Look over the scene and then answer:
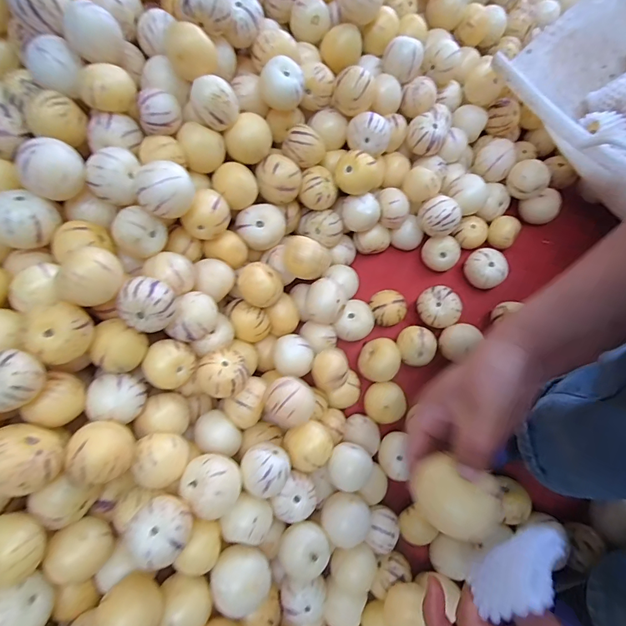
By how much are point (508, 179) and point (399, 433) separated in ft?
1.198

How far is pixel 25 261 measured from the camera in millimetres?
353

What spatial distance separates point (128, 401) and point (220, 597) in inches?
7.58

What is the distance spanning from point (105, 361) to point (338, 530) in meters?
0.281

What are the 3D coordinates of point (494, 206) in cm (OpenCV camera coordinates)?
(25.3, -14.9, 53.3)

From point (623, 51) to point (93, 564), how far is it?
2.983ft

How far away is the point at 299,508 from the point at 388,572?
4.76 inches

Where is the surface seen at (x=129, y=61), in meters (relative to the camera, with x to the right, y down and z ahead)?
(-0.194, -0.265, 0.402)

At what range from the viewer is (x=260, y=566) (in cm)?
36.3

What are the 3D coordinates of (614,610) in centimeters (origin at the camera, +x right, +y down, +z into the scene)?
(24.3, 24.0, 30.7)

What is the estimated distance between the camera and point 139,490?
0.353 m

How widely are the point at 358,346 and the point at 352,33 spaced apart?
15.43 inches

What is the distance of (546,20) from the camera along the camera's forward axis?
0.590 meters

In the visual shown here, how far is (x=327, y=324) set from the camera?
47.3 centimetres

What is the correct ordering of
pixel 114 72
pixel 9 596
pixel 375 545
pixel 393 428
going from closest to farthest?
pixel 9 596 → pixel 114 72 → pixel 375 545 → pixel 393 428

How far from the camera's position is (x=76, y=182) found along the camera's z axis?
352mm

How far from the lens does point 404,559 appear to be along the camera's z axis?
1.370 ft

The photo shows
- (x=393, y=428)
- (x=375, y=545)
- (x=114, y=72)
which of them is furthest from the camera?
(x=393, y=428)

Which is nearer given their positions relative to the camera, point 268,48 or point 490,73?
point 268,48

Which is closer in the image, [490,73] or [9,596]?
[9,596]

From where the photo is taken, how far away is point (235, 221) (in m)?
0.441

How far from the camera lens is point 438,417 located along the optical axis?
28.9 centimetres

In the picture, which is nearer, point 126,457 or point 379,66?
point 126,457
